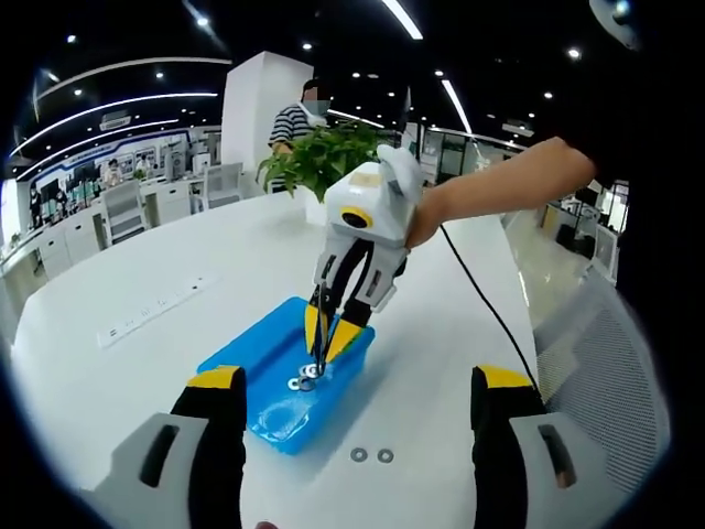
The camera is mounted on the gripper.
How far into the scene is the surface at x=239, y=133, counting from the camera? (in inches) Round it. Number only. 103
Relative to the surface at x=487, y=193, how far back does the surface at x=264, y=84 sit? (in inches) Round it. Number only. 81
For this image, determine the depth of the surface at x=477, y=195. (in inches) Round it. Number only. 9
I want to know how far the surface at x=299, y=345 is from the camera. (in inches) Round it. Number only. 11
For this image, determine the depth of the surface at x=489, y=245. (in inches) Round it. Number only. 28
